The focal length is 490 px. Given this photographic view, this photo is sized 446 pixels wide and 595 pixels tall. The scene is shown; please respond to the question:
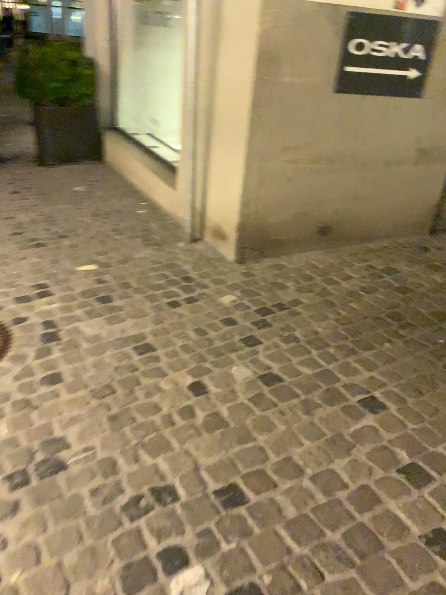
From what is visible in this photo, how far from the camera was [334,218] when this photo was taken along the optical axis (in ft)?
10.4

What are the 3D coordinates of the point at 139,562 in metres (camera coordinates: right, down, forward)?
(-0.21, 0.70, 1.26)

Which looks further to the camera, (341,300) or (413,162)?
(413,162)

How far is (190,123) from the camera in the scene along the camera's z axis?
330 cm

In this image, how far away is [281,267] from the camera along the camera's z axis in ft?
9.88

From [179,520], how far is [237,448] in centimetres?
33

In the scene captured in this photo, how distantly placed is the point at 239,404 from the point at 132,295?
1.07 meters

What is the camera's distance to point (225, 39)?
2.77 meters

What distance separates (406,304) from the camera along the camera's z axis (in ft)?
8.46

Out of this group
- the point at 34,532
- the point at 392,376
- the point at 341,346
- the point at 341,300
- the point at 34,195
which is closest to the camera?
the point at 34,532

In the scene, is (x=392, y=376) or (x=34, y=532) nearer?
(x=34, y=532)

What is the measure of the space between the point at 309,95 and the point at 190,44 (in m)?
0.95

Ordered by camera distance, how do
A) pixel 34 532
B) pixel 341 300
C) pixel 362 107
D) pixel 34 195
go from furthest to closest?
1. pixel 34 195
2. pixel 362 107
3. pixel 341 300
4. pixel 34 532

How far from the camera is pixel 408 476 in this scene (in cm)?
156

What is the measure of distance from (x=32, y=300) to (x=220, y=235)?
1.22m

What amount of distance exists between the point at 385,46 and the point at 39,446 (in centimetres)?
264

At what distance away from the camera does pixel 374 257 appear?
10.2 feet

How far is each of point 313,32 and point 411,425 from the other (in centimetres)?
203

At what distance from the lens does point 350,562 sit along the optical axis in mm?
1276

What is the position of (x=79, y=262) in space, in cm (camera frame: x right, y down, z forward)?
(-90, -18, 307)

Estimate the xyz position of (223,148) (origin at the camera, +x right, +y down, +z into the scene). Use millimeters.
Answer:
(6, -869, 2996)

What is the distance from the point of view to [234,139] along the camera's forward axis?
2867mm
